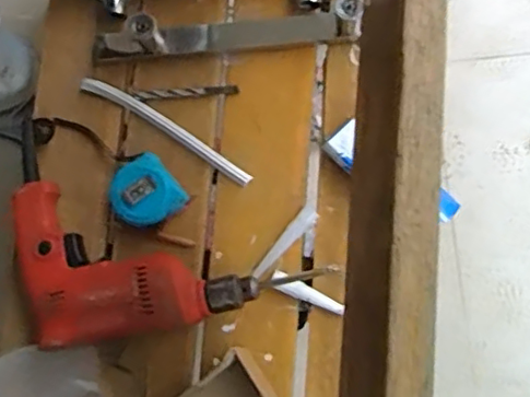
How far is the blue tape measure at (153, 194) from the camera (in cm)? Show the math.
Edges: (120, 164), (165, 220)
Physical span ~ 7.2 cm
Span in pixels = sqrt((165 - 120)**2 + (220 - 164)**2) = 72 px
Focal length ~ 640 px
Depth = focal length * physical span / span in pixels = 640 * 7.2 / 72 = 64.0 cm
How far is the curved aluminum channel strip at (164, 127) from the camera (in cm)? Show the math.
Edges: (82, 78), (252, 180)
Physical span ~ 20.8 cm
Span in pixels = sqrt((252 - 82)**2 + (180 - 78)**2) = 198 px
Depth = focal length * physical span / span in pixels = 640 * 20.8 / 198 = 67.2 cm
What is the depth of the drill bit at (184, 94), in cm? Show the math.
Edges: (133, 96), (239, 90)
Physical span ~ 11.3 cm
Span in pixels = sqrt((239 - 133)**2 + (96 - 90)**2) = 106 px
Depth = focal length * physical span / span in pixels = 640 * 11.3 / 106 = 68.2 cm
